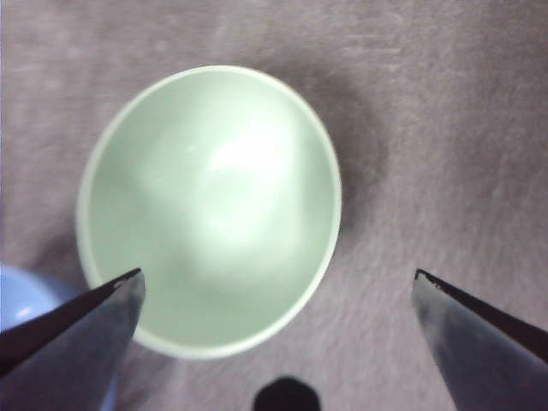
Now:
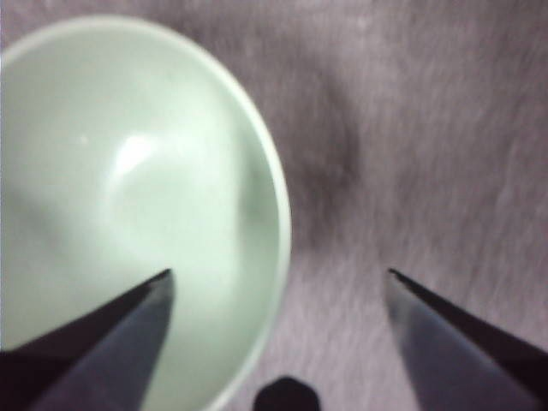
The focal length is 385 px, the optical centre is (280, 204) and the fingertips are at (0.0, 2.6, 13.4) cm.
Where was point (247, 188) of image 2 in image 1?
[310, 184]
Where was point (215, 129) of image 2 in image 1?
[287, 142]
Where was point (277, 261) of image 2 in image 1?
[328, 239]
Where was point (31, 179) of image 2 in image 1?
[146, 173]
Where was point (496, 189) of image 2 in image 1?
[491, 187]
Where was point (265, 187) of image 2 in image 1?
[324, 183]
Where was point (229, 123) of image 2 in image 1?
[299, 137]
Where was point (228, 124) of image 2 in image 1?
[299, 138]
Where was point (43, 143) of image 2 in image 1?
[159, 148]
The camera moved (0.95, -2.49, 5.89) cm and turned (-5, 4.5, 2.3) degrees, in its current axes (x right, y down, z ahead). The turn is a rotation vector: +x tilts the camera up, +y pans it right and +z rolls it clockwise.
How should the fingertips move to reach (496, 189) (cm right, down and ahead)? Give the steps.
Same point in image 1: (491, 187)
Lens distortion: small
Corrected for the turn = (491, 187) rotated by (5, -4.5, -2.3) degrees = (453, 147)
Shift in x = 453 - 496 = -43 px
Pixels from centre = 453 - 280 = 173 px
Depth = (focal length * move right - pixels from centre * move ahead) / shift = (385 * 0.95 - 173 * 5.89) / (-43) = (365.75 - 1018.97) / (-43) = -653.22 / (-43) = 15.2 cm
Right of the camera = (x - centre x) * depth / focal length = (496 - 280) * 15.2 / 385 = 8.5 cm
Down from the camera = (y - centre y) * depth / focal length = (189 - 204) * 15.2 / 385 = -0.6 cm
Offset = (right, down, depth) - fingertips = (8.5, -0.6, 15.2) - (0.0, 2.6, 13.4) = (8.5, -3.2, 1.8) cm
Would closing now pinch that exact spot? no
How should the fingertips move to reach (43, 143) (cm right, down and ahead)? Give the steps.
Same point in image 1: (159, 148)
Lens distortion: small
Corrected for the turn = (159, 148) rotated by (5, -4.5, -2.3) degrees = (120, 117)
Shift in x = 120 - 43 = 77 px
Pixels from centre = 120 - 280 = -160 px
Depth = (focal length * move right - pixels from centre * move ahead) / shift = (385 * 0.95 - (-160) * 5.89) / 77 = (365.75 - (-942.4)) / 77 = 1308.15 / 77 = 17.0 cm
Right of the camera = (x - centre x) * depth / focal length = (43 - 280) * 17.0 / 385 = -10.5 cm
Down from the camera = (y - centre y) * depth / focal length = (143 - 204) * 17.0 / 385 = -2.7 cm
Offset = (right, down, depth) - fingertips = (-10.5, -2.7, 17.0) - (0.0, 2.6, 13.4) = (-10.5, -5.3, 3.6) cm
Would closing now pinch that exact spot? no
